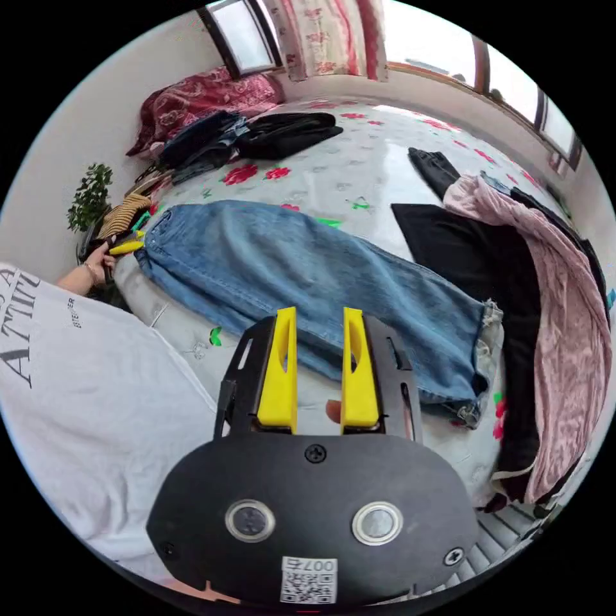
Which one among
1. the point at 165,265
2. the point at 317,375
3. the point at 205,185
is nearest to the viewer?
the point at 317,375

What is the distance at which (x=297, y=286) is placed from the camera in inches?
12.76

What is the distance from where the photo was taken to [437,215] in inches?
13.67

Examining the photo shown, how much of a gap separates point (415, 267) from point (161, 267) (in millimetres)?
624

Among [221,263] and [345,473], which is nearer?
[345,473]

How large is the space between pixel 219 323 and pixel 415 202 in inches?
22.32

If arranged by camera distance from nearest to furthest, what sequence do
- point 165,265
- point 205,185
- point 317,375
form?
point 317,375, point 165,265, point 205,185

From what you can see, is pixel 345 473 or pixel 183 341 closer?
pixel 345 473

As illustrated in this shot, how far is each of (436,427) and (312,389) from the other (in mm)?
238

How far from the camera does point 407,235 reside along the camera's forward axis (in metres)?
0.347

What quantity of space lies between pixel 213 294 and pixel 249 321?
0.110m

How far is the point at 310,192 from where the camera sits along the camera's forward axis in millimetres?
436

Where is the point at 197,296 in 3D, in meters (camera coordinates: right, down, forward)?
(-0.255, -0.043, 0.364)

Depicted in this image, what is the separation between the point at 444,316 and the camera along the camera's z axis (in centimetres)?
27.1

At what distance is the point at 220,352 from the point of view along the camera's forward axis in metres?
0.327

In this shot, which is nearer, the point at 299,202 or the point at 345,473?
the point at 345,473

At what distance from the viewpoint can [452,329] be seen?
262 mm

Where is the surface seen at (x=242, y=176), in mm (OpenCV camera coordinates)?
(-257, -528, 538)

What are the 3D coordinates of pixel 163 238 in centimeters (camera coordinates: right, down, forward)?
(-45.6, -23.9, 42.3)

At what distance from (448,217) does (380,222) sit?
0.199 m

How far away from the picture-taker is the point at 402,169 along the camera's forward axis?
430 mm

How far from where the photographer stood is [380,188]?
16.03 inches

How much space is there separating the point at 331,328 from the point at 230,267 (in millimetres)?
250
